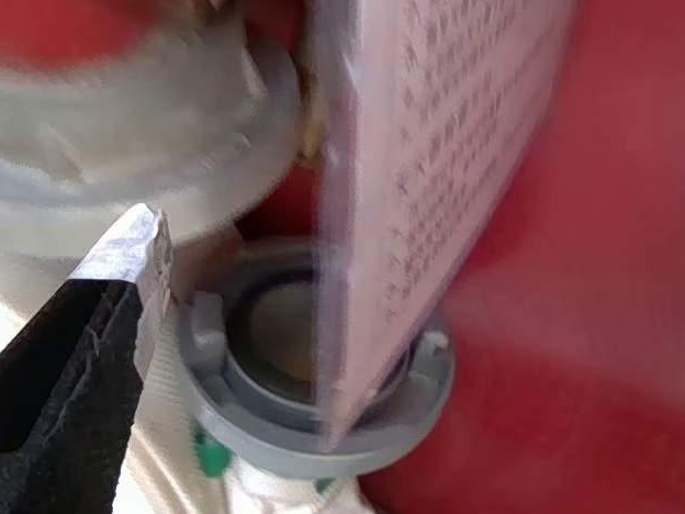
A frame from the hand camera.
Q: Give the 3D distance separating point (563,476) and point (417,362). A rough figure will do. Tell me briefly.
A: Around 5 inches, point to point.
Q: Which is the more distant of point (586,468) and point (57,104)? Tell me briefly.
A: Point (586,468) lies farther out.
Q: depth from camera for point (417,362)
A rough figure will do. Tell me briefly.
A: 11 inches, roughly.
Q: How much distance lies between point (605,353) and point (493,487), point to point? A rough figure will do. Tell me briefly.
A: Around 5 inches, point to point.
